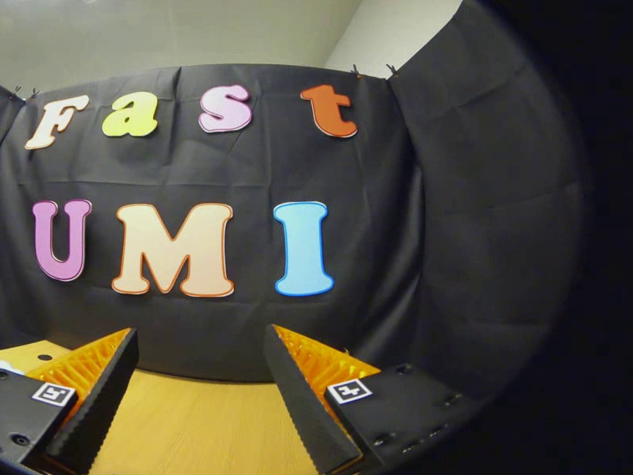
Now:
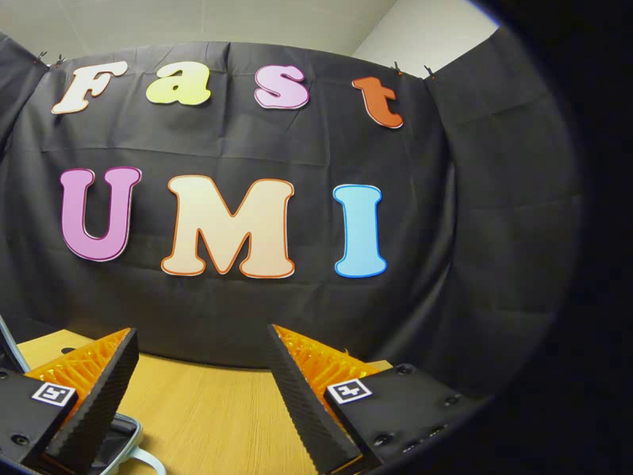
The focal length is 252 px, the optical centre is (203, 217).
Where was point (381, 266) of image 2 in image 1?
[327, 283]
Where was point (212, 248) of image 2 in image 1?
[154, 270]
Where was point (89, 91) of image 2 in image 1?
[55, 127]
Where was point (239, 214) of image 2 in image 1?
[179, 238]
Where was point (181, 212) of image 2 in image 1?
[127, 238]
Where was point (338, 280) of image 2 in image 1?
[279, 298]
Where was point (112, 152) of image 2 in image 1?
[72, 185]
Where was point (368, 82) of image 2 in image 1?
[319, 91]
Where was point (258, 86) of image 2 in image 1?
[203, 111]
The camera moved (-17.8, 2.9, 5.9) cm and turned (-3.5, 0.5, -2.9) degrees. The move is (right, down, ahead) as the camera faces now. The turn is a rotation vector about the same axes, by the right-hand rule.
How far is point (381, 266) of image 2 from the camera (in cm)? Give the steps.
Same point in image 1: (327, 283)
Lens distortion: too large to triangulate
Estimated depth ≈ 59.3 cm
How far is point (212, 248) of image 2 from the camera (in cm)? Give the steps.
Same point in image 1: (154, 270)
Lens distortion: too large to triangulate
Estimated depth ≈ 66.8 cm
